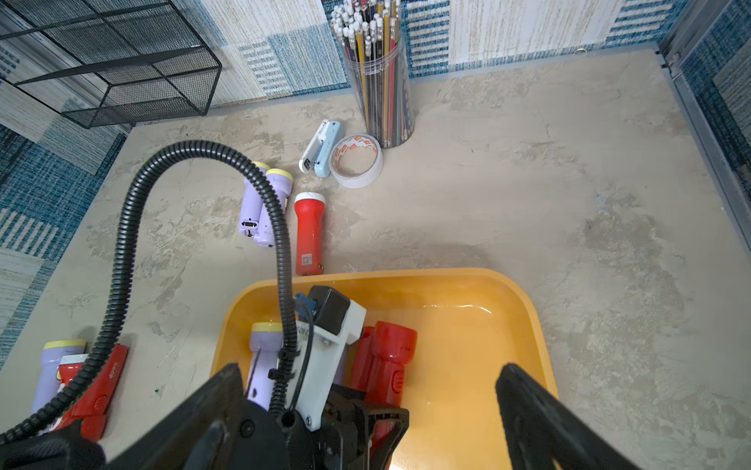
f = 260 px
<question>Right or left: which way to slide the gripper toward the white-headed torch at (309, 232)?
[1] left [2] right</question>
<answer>1</answer>
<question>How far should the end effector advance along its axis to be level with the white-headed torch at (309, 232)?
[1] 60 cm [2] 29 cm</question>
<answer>2</answer>
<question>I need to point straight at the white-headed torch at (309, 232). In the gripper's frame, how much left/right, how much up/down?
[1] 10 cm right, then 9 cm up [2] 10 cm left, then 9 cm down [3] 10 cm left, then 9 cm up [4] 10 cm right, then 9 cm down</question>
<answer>2</answer>
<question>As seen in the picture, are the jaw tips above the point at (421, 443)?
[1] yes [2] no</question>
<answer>1</answer>
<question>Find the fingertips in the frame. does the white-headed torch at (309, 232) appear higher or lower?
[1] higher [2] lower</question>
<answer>1</answer>
